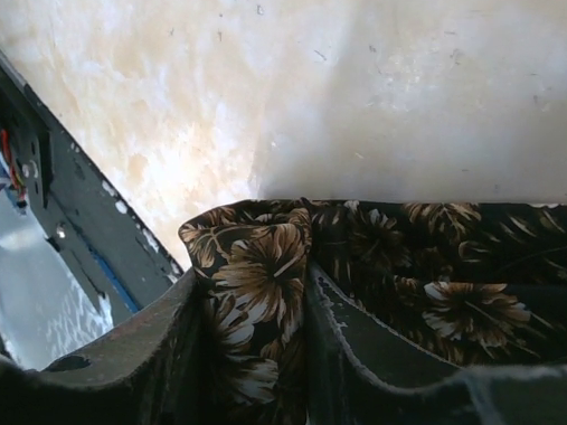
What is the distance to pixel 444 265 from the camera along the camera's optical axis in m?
0.119

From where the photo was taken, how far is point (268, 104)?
155 mm

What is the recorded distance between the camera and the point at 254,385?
11.6 cm

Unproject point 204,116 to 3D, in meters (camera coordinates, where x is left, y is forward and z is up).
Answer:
(0.031, 0.184, 0.037)

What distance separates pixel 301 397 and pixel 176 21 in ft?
0.456

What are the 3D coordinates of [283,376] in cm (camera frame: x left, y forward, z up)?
(0.0, 11.7, -3.9)

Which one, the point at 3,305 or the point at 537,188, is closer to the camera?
the point at 537,188

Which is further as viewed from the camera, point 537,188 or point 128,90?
point 128,90

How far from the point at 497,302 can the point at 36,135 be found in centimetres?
30.9

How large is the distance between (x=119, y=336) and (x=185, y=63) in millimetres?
125

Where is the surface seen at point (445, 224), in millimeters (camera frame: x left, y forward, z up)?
(-39, 117, -3)

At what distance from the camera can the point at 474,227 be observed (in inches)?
4.40

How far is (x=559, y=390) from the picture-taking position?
33mm

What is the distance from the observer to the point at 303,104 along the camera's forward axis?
14.4 cm

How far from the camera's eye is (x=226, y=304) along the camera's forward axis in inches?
4.52

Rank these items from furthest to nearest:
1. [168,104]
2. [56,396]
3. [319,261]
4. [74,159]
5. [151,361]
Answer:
[74,159]
[168,104]
[319,261]
[151,361]
[56,396]

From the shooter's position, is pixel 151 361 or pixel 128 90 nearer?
pixel 151 361

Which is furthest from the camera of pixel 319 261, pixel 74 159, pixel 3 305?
pixel 3 305

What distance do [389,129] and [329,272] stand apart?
0.042 metres

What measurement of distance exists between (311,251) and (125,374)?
0.266ft

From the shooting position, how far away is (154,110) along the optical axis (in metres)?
0.211

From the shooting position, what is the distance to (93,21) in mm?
230

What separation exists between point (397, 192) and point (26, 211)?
0.398 meters
